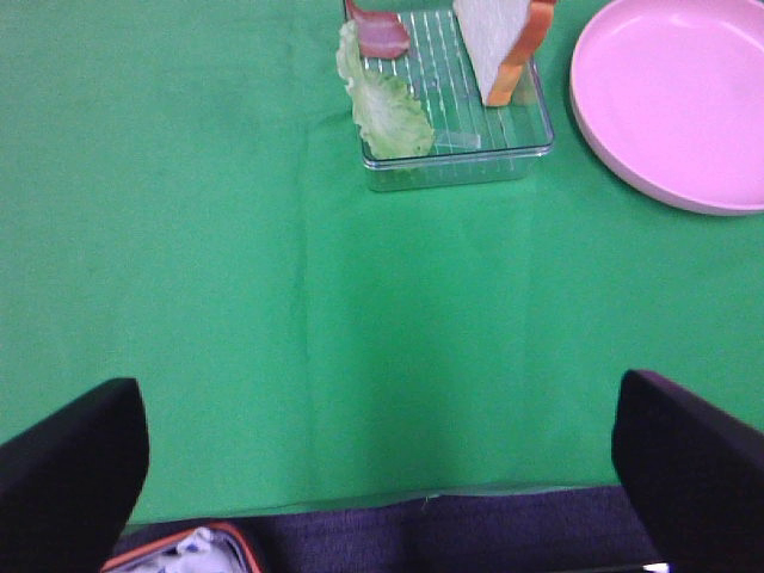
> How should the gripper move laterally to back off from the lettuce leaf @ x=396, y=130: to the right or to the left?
Left.
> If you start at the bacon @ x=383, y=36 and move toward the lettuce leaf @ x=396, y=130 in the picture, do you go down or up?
Down.
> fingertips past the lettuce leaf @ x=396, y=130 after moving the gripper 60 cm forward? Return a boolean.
True
